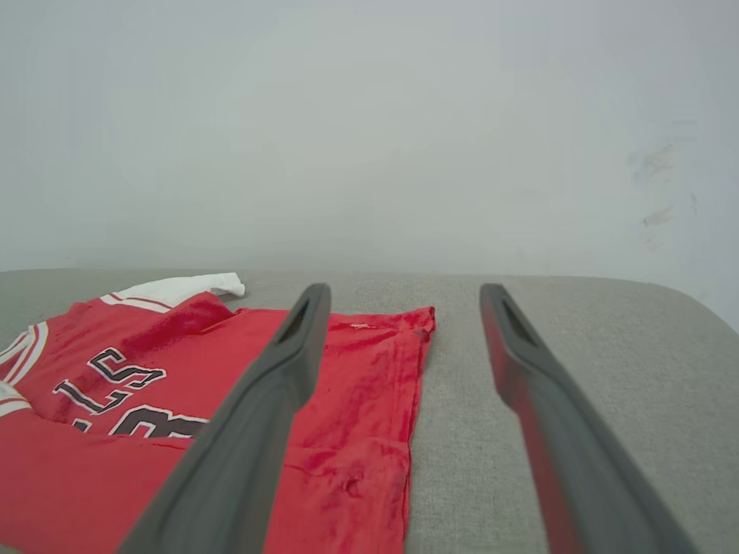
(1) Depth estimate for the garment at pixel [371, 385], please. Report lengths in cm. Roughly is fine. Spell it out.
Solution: twenty-nine centimetres
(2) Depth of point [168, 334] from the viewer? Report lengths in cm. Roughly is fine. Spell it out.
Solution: thirty-seven centimetres
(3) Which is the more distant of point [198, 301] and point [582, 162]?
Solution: point [582, 162]
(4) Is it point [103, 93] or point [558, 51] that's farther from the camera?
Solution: point [103, 93]
